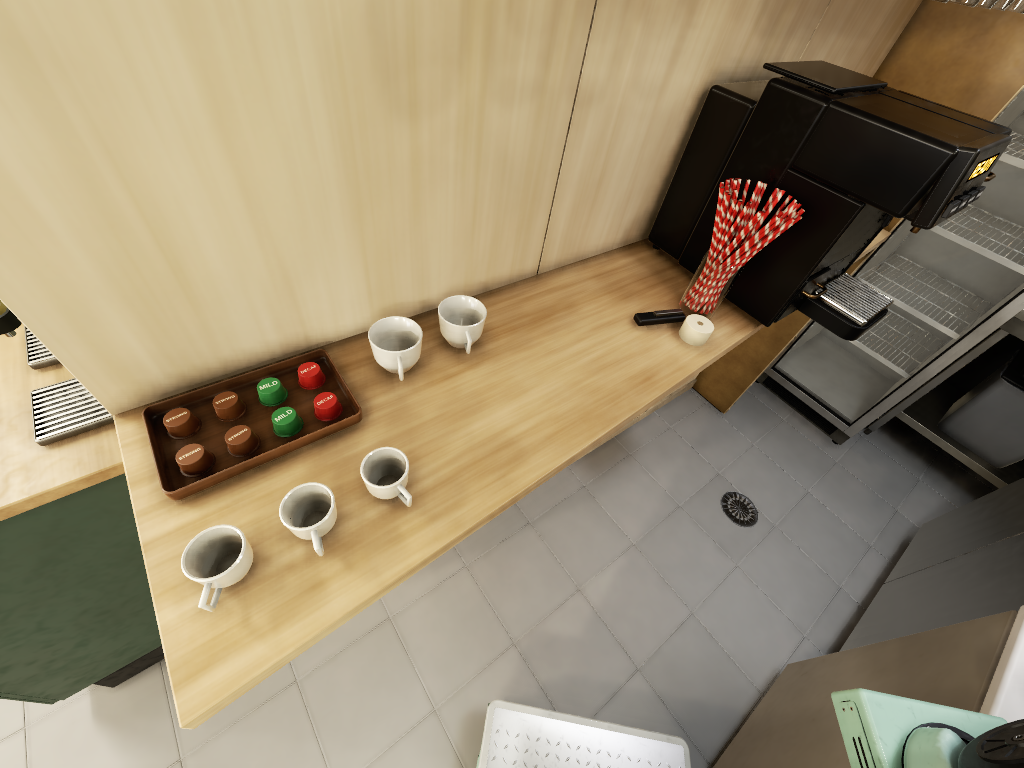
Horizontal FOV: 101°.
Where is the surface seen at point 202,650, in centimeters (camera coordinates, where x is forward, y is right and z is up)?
(45.7, -33.2, -28.6)

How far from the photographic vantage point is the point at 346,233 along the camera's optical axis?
641 mm

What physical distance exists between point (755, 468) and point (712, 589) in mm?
687

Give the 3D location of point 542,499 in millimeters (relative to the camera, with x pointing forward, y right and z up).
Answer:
(1793, 128, -487)

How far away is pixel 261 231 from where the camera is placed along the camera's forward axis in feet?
1.86

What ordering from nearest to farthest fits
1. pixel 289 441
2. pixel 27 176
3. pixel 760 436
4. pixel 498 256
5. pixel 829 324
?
pixel 27 176 → pixel 289 441 → pixel 498 256 → pixel 829 324 → pixel 760 436

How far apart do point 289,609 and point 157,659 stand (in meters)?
1.24

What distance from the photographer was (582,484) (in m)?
1.87

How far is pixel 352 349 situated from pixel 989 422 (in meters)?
2.70

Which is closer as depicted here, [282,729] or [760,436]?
[282,729]

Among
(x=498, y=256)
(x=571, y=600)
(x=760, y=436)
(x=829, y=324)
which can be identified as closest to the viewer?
(x=498, y=256)

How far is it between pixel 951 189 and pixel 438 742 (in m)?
1.73

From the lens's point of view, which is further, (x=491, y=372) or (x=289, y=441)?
(x=491, y=372)

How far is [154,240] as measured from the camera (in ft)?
1.65

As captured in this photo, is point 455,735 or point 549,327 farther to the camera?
point 455,735

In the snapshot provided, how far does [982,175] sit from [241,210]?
1.16 metres

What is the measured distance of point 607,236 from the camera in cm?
105.5

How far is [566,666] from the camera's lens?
1.42 metres

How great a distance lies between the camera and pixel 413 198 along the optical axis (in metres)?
0.67

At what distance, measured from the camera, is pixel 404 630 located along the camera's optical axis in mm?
1417

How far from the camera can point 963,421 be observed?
78.34 inches

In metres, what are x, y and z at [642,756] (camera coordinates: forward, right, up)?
(1.165, 0.357, -1.019)

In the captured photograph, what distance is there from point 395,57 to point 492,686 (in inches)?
62.85
